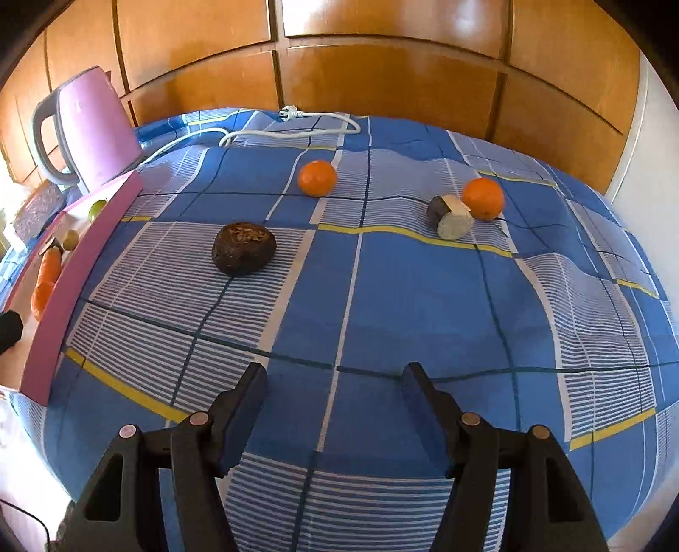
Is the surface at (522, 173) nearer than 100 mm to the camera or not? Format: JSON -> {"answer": false}
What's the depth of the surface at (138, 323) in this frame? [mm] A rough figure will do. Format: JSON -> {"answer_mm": 136}
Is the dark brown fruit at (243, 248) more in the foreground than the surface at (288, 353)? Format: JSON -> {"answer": false}
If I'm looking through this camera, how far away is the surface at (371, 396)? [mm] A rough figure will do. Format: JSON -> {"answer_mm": 113}
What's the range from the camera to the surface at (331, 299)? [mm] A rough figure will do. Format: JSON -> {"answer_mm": 150}
